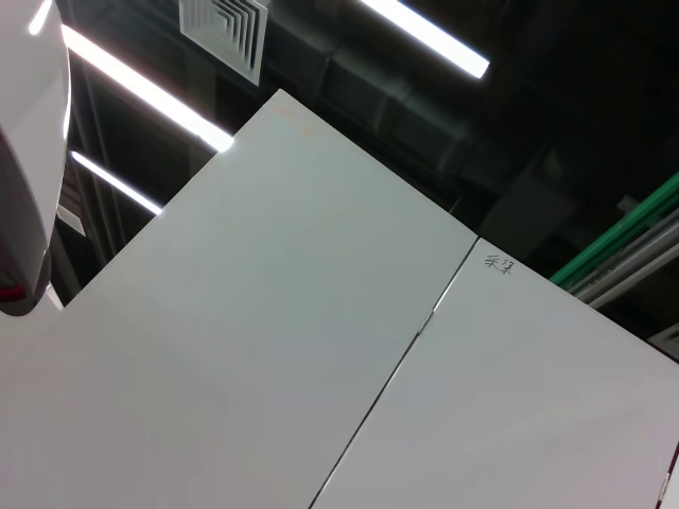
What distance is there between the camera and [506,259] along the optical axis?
1.02m

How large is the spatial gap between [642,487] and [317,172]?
0.65 metres

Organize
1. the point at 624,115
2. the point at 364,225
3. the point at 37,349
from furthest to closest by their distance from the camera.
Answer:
the point at 624,115 > the point at 364,225 > the point at 37,349

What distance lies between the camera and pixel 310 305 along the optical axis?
90.1cm

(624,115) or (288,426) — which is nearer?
(288,426)

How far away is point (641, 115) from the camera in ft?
8.70

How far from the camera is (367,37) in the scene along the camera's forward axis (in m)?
3.02

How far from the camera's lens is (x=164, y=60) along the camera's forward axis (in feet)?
13.01

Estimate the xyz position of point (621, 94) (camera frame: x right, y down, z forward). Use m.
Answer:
(1.112, -0.655, 2.631)

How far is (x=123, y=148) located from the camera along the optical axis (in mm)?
5119

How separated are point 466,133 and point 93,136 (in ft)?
10.85

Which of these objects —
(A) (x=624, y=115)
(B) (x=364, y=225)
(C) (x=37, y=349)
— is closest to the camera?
(C) (x=37, y=349)

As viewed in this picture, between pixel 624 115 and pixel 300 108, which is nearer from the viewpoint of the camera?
pixel 300 108

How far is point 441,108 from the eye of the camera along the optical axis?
10.281ft

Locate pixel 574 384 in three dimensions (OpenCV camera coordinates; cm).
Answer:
(33.5, 18.9, 95.2)

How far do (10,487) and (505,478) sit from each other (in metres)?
0.61

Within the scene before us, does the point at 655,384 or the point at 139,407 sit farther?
the point at 655,384

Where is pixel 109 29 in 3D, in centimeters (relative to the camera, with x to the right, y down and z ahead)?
(-145.7, -139.8, 399.0)

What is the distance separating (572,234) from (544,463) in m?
2.68

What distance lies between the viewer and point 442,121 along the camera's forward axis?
319.3 centimetres

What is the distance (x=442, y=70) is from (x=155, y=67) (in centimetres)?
201.4

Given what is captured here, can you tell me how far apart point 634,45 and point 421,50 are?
897 millimetres

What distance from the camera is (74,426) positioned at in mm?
771
